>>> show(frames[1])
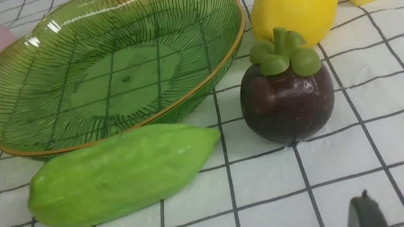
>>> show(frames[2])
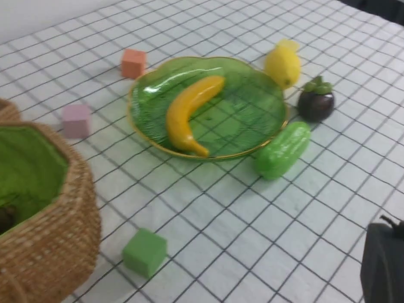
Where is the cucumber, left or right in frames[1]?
Left.
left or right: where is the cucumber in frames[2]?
Right.
